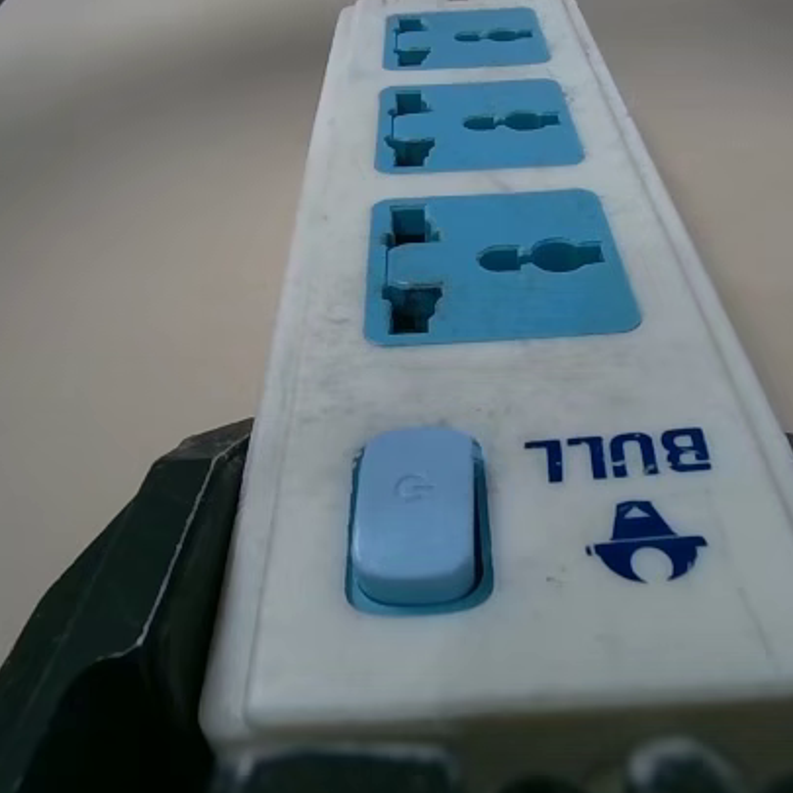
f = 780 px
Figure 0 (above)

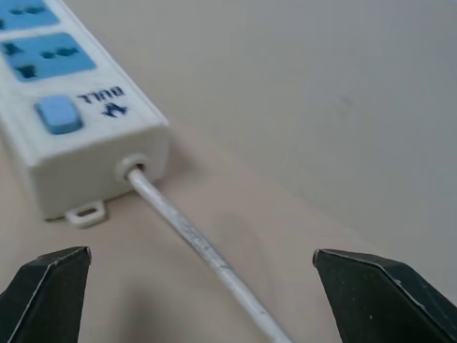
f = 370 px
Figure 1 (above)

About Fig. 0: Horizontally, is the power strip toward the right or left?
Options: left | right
right

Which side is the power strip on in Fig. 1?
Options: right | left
left

